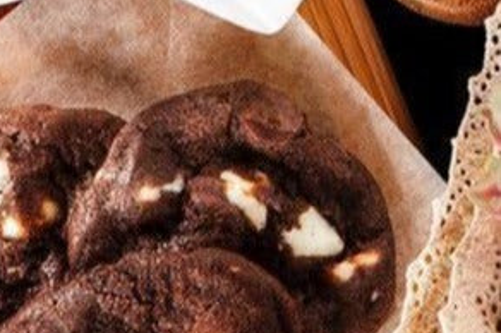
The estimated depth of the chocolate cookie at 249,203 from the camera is 20 inches.
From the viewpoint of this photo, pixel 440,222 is 20 inches away.
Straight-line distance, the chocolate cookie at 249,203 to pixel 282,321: 1 inch.
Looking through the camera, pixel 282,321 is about 20 inches away.
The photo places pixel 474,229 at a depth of 20 inches.
